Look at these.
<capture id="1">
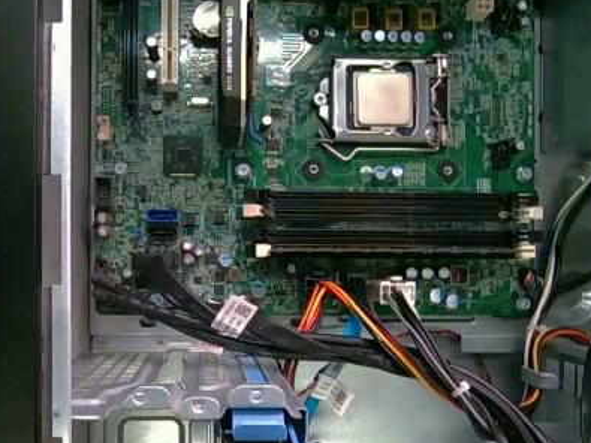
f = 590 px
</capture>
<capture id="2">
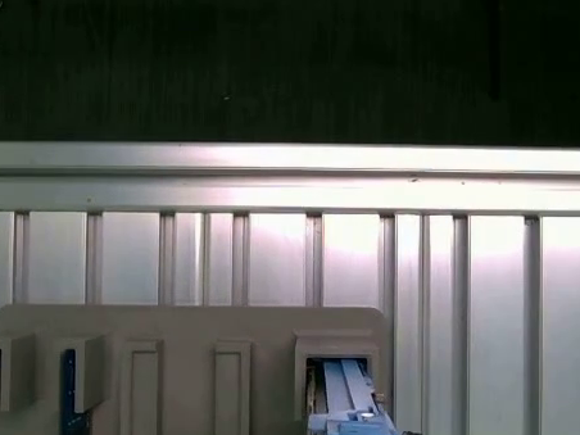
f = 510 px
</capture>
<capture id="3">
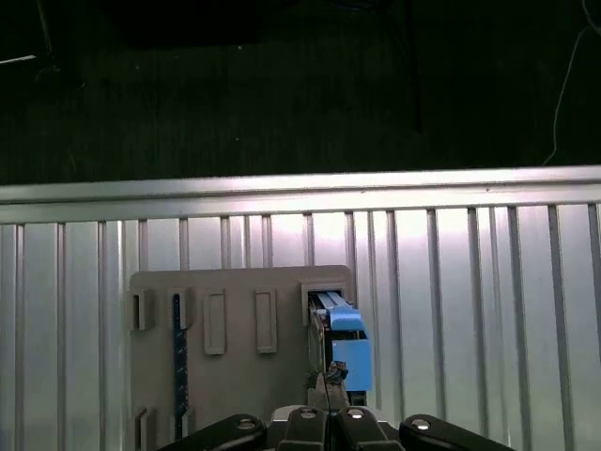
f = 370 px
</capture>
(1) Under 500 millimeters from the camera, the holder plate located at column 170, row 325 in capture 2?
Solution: yes
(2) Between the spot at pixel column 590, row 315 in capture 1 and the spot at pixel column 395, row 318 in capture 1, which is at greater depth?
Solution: spot at pixel column 590, row 315 in capture 1
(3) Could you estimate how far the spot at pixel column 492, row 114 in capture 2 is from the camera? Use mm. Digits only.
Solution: 1060
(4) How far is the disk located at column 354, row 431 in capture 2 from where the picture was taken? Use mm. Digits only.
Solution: 126
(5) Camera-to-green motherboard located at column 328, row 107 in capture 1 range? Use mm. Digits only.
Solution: 336
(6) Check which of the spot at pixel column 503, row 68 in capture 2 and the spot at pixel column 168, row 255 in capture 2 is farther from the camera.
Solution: spot at pixel column 503, row 68 in capture 2
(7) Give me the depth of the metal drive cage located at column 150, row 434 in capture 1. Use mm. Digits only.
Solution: 321
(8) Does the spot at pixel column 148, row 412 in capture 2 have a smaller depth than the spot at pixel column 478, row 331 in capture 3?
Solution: yes
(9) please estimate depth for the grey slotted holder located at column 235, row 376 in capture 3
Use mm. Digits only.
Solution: 338
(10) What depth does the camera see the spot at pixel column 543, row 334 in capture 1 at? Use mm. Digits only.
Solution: 324
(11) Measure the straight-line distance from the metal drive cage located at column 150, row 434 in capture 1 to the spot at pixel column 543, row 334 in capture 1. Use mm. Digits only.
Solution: 221
